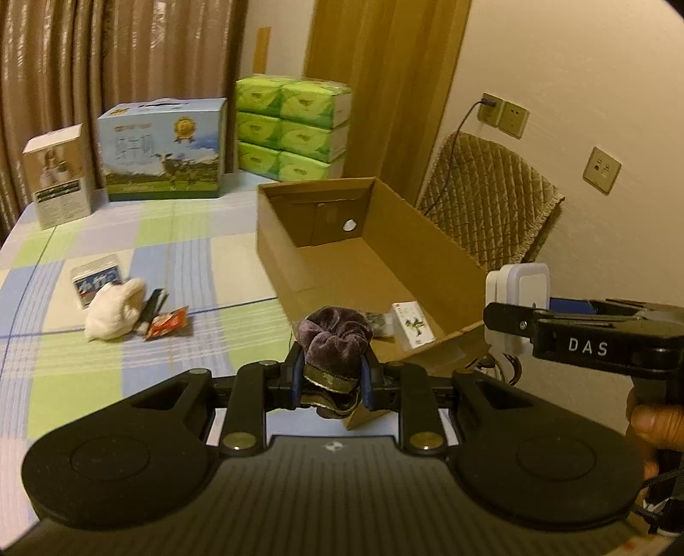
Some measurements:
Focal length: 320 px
Suppose someone insists the dark purple velvet scrunchie seen at [333, 336] is not closer to the camera than the red snack packet seen at [165, 323]. Are they wrong or right?
Wrong.
Moving straight at a fixed speed, which of the dark purple velvet scrunchie seen at [333, 336] or the red snack packet seen at [165, 323] would take the camera more seconds to touch?
The red snack packet.
On a slide of this picture viewed from its printed side, which way from the red snack packet seen at [165, 323] is the dark purple velvet scrunchie seen at [333, 336], right or left?
Right.
Would the centre of the photo get closer to the red snack packet seen at [165, 323] if the red snack packet seen at [165, 323] were nudged slightly rightward?
Yes.
